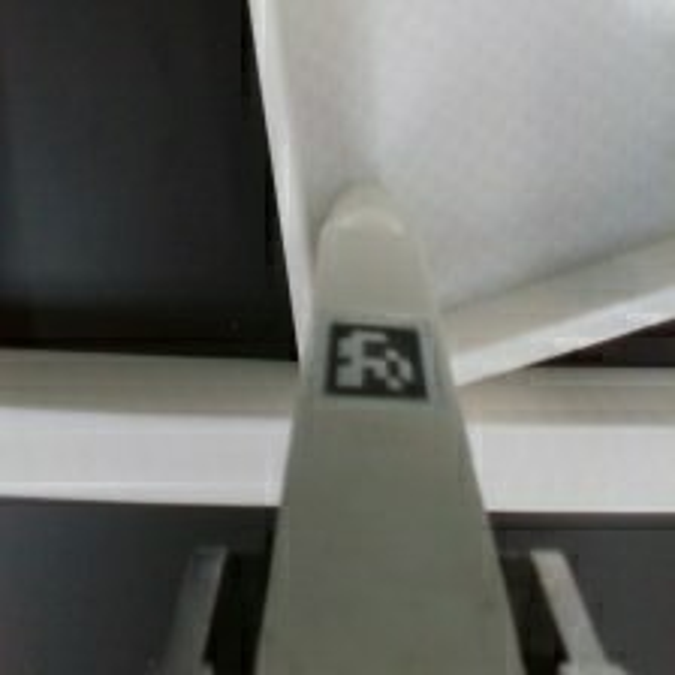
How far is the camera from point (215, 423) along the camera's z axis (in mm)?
174

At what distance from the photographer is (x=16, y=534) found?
0.213 meters

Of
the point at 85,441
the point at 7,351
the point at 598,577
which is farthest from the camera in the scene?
the point at 598,577

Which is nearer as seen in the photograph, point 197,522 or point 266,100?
point 266,100

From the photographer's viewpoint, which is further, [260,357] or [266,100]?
[260,357]

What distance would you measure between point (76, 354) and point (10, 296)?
28 mm

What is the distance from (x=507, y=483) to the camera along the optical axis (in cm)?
17.7

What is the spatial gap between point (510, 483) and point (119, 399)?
0.482 feet

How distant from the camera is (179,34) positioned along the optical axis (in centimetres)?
17.1

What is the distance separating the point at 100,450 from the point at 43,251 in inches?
2.07

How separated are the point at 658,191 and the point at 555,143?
0.139 ft

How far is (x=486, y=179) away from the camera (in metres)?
0.181

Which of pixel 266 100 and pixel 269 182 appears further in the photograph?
pixel 269 182

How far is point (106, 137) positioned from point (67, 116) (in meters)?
0.014

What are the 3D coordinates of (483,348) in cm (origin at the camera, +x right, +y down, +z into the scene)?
(4.9, 0.3, 16.6)

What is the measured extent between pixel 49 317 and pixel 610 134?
222 millimetres

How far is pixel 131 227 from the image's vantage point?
7.30 inches

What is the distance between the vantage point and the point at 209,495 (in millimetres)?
178

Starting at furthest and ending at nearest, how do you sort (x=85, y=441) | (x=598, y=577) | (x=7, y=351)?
(x=598, y=577) → (x=7, y=351) → (x=85, y=441)

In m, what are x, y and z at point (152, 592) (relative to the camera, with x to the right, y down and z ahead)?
(-0.087, 0.067, 0.220)

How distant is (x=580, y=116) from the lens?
17.7 cm

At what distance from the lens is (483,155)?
7.07 inches

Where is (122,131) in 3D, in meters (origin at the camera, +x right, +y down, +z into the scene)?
(-0.082, -0.042, 0.178)
